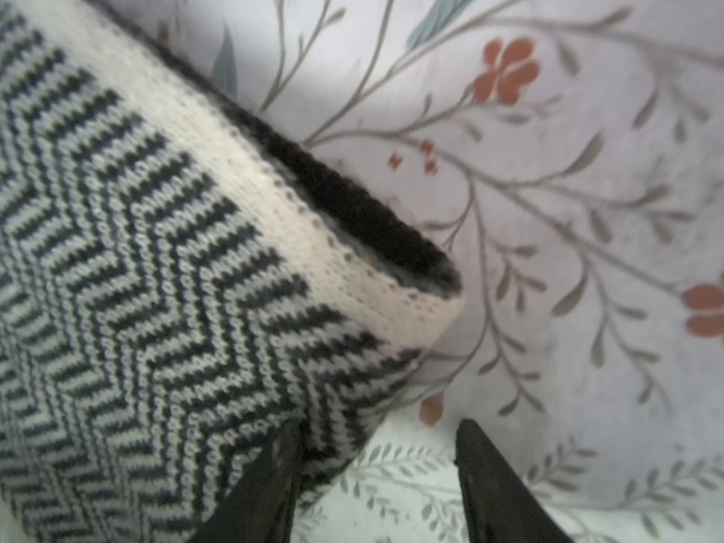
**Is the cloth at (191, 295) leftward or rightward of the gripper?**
Left

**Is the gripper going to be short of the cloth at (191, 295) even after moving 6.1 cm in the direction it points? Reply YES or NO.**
NO

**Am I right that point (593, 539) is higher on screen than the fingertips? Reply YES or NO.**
NO

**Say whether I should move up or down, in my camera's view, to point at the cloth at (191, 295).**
Up

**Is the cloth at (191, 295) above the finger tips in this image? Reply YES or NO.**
YES

